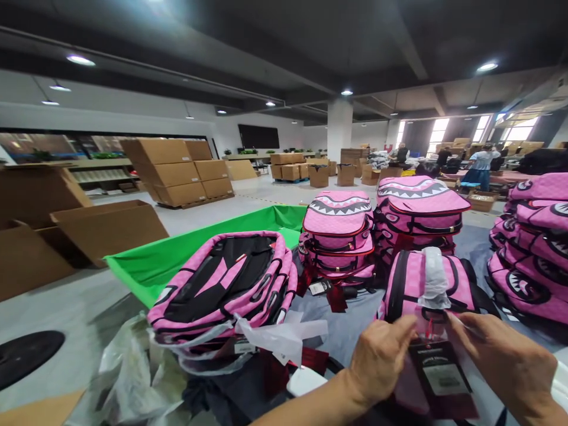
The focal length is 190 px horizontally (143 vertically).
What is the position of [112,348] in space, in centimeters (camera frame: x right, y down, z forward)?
(-93.0, 100.9, 126.1)

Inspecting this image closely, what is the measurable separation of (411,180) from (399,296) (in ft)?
2.696

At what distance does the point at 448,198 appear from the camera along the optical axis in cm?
67.5

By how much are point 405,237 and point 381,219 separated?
0.791 feet

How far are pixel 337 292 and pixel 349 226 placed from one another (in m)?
0.365

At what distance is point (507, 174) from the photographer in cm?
335.1

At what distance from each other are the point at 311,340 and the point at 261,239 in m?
0.517

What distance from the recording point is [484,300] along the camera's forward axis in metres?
0.248

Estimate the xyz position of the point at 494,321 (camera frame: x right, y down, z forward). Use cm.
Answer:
(28.2, 19.7, 19.3)

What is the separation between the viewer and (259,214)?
2.739 m

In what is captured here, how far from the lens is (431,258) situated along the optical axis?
30.7 cm

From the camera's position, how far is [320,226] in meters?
0.825

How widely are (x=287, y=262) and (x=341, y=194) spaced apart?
1.854 feet

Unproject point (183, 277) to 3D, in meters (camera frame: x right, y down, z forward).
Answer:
(-0.342, 0.302, 0.747)

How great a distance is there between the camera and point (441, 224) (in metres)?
0.587

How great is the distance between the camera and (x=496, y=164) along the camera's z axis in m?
3.183

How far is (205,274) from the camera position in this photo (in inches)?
29.22

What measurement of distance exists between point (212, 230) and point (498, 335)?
2567 millimetres
